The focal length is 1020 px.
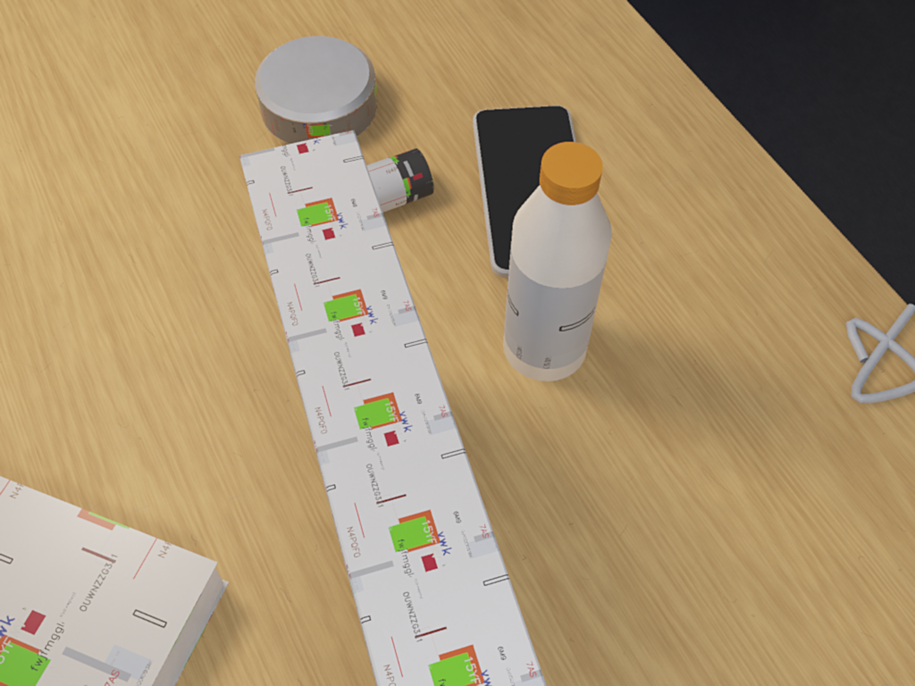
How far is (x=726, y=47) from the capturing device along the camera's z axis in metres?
1.734

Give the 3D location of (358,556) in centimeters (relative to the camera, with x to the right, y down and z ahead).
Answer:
(-3.5, 7.5, 36.0)

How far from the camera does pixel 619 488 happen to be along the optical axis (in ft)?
1.940

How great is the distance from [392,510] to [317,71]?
438 mm

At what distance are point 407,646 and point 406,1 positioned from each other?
1.968 ft

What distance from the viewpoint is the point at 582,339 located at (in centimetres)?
60.1

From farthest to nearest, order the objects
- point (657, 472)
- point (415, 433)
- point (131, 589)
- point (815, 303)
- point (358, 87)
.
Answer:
point (358, 87) > point (815, 303) > point (657, 472) > point (131, 589) > point (415, 433)

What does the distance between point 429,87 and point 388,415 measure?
0.432 meters

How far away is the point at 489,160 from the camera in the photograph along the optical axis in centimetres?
71.3

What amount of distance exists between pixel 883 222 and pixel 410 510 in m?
1.361

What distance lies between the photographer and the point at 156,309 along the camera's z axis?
65.5 centimetres

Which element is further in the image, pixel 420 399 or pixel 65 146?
pixel 65 146

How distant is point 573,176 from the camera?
0.496 meters

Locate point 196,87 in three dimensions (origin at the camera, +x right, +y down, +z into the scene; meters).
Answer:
(-0.195, -0.190, 0.759)

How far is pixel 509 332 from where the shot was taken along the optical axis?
2.001 ft

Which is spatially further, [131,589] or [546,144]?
[546,144]

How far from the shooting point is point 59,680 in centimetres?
50.0
